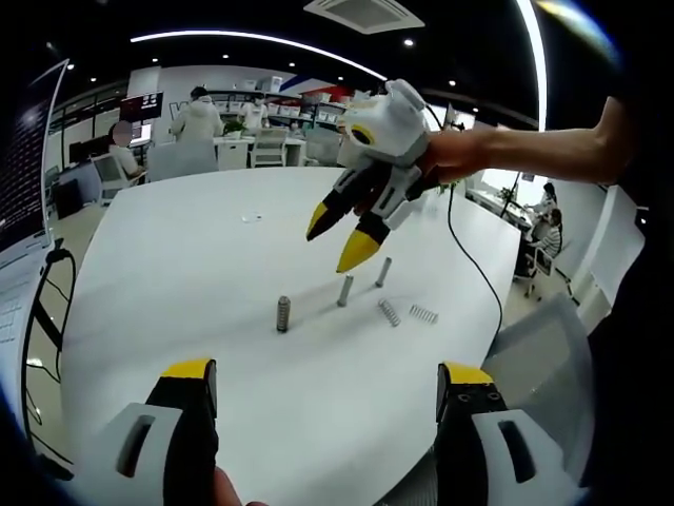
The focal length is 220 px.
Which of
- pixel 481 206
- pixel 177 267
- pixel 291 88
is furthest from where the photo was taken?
pixel 291 88

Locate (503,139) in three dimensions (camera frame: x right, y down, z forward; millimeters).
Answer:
(203, -146, 172)

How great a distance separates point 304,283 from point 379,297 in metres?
0.133

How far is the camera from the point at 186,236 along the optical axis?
0.427m

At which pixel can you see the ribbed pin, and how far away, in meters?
(282, 312), 0.262 meters

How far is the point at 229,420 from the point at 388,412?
17.7 centimetres

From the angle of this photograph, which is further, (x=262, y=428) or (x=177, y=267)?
(x=177, y=267)

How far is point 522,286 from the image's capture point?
2.268 m

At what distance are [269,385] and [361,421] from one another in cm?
11.1

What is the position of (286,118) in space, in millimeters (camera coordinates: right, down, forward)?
(-1120, -3636, 4659)

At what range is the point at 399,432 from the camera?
0.619ft

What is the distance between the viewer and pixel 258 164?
2764mm

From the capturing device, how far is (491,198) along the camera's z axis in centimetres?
283.9

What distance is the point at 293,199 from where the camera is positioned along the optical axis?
71.0 centimetres

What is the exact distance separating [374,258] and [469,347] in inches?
10.86

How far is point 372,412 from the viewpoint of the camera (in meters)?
0.209

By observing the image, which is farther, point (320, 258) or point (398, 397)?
point (320, 258)

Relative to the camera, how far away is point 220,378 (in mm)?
208
